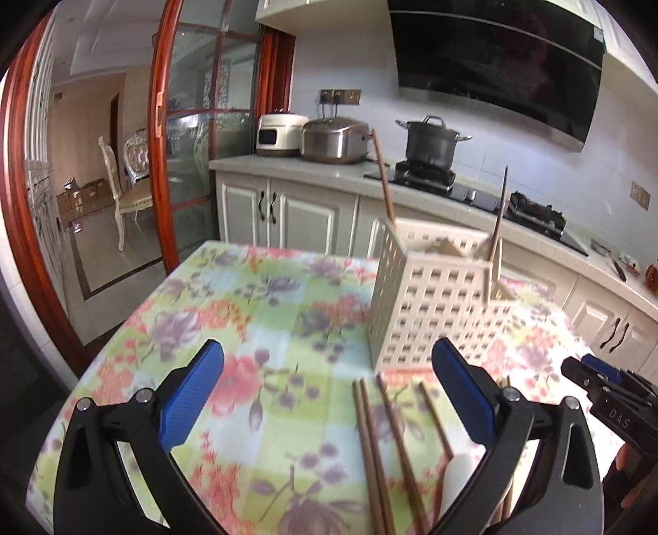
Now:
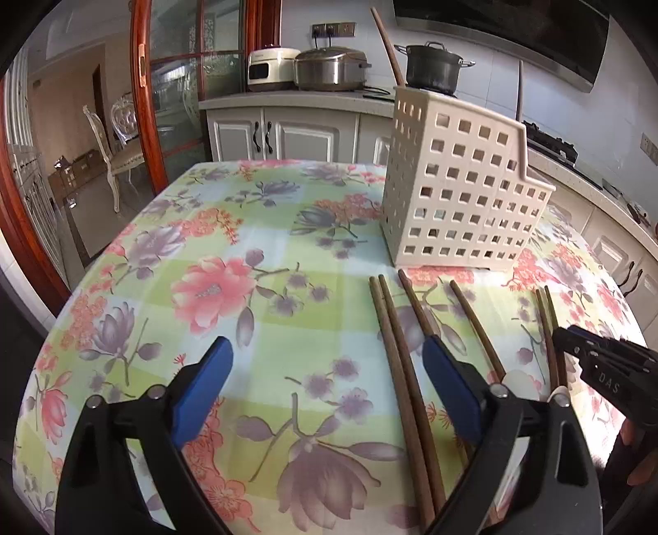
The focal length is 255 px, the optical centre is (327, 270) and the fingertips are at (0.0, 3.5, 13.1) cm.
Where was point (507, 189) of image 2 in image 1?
[471, 313]
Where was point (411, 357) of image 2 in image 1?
[378, 443]
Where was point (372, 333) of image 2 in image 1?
[351, 426]
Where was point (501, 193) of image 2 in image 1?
[466, 316]
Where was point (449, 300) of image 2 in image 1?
[416, 398]
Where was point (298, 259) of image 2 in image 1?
[297, 360]
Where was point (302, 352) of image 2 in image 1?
[298, 437]
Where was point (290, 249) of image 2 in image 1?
[291, 351]
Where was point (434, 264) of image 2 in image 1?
[408, 368]
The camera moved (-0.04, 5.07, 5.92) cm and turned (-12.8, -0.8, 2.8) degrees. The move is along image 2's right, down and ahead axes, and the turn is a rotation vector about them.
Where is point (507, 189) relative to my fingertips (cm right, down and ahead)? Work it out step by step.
Same point in image 1: (471, 313)
Lens distortion: too large to triangulate
Estimated depth ≈ 15.9 cm
Right of the camera ≈ 14.4 cm
Down from the camera ≈ -6.5 cm
From the fingertips = (right, down, depth) - fingertips = (14.4, -6.5, 15.9) - (0.0, 3.5, 13.1) = (14.4, -10.0, 2.8) cm
Between the fingers? no
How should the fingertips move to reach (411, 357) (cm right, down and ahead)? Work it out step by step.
Same point in image 1: (378, 443)
Lens distortion: too large to triangulate
Estimated depth ≈ 15.9 cm
Right of the camera ≈ 5.6 cm
Down from the camera ≈ 5.8 cm
From the fingertips = (right, down, depth) - fingertips = (5.6, 5.8, 15.9) - (0.0, 3.5, 13.1) = (5.6, 2.3, 2.8) cm
Between the fingers? no
